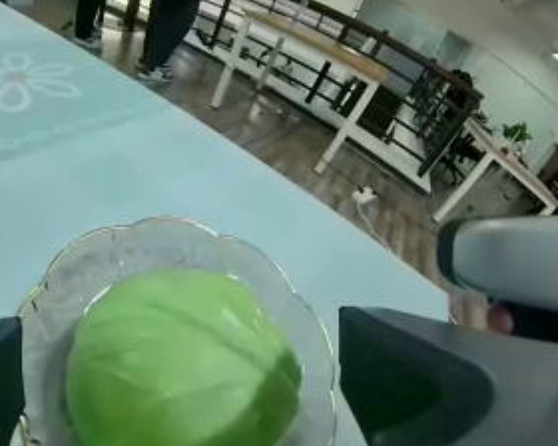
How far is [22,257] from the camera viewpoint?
0.442 ft

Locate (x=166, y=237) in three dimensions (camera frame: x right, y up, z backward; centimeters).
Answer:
(-6.7, -1.0, -17.3)

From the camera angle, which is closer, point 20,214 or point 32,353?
point 32,353

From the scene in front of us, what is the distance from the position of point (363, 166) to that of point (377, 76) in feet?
3.309

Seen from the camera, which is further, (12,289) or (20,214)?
(20,214)

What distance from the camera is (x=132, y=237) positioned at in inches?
6.30

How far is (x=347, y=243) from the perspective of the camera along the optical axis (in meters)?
0.312

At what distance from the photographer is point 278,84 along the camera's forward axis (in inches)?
114.21

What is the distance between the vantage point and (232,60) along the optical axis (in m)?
1.900

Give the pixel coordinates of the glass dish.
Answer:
(48, 305)

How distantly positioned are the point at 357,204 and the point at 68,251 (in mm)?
2085

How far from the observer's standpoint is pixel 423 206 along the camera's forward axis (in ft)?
8.805

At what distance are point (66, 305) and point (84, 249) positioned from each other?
3.3 cm

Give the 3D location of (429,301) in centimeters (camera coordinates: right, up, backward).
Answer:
(15.5, -8.1, -31.5)

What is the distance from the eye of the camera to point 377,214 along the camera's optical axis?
2.170 meters

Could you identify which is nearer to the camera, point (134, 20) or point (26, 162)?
point (26, 162)

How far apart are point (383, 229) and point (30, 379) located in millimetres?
2106

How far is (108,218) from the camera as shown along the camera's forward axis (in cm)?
18.8
